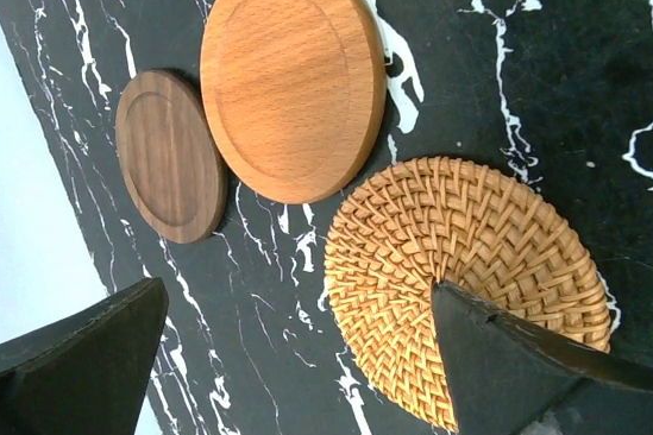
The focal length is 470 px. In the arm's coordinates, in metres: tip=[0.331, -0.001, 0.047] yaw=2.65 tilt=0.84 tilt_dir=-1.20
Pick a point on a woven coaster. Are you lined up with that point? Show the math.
Woven coaster: pixel (434, 219)
Where the gripper would land if lowered vertically: (348, 261)
Gap right in the picture ~ 0.031 m
Gap up in the picture ~ 0.023 m
Picture right, in the arm's axes = (cos(yaw), sin(yaw)) = (cos(2.65), sin(2.65)) = (-0.882, 0.472)
Picture up, in the arm's axes = (-sin(yaw), cos(yaw)) = (-0.472, -0.882)
Move = gap right * picture right + gap up * picture up = 0.031 * (-0.882, 0.472) + 0.023 * (-0.472, -0.882) = (-0.038, -0.006) m
Goal = tip + move = (0.331, -0.001) + (-0.038, -0.006) = (0.293, -0.007) m
Length of the move = sqrt((-0.038)**2 + (-0.006)**2) = 0.038 m
Lined up (within 0.02 m)? 0.038 >= 0.02, so no
